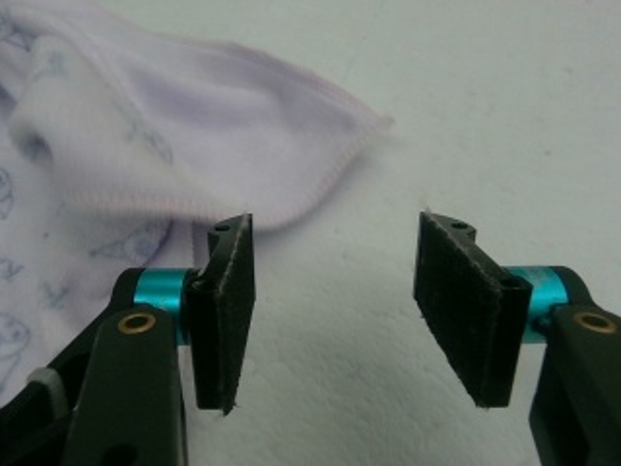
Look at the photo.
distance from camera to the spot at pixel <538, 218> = 15.5 centimetres
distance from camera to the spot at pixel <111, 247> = 13.7 centimetres
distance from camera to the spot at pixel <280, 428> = 12.5 centimetres
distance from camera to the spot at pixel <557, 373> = 6.8 centimetres
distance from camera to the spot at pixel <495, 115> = 18.5 centimetres
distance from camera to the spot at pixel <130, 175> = 14.1 centimetres
